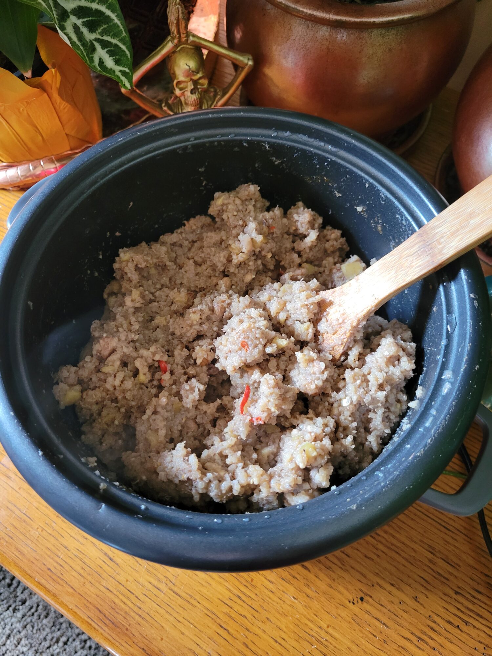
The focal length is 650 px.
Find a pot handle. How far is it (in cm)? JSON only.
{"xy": [23, 202], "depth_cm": 39.8}
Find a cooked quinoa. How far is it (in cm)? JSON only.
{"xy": [235, 362], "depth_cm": 36.7}
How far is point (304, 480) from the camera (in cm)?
33.9
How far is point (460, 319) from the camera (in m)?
0.33
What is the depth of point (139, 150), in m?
0.38
